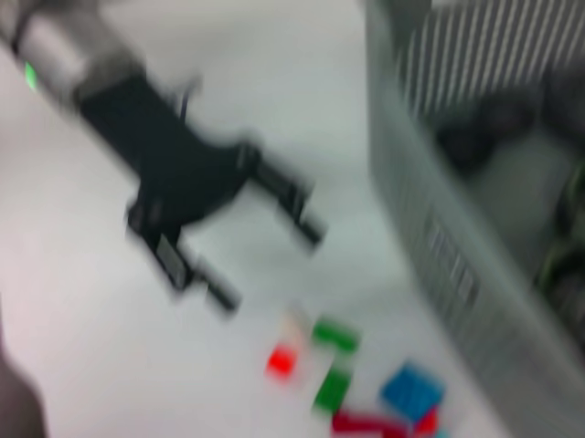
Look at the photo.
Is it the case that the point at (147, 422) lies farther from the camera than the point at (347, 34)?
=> no
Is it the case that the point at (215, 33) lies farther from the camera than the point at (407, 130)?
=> yes
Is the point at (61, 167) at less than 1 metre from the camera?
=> yes
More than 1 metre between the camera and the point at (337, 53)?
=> no
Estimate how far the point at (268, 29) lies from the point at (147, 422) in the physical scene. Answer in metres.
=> 0.395
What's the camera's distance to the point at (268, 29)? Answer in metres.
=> 0.575
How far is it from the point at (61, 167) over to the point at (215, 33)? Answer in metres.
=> 0.209
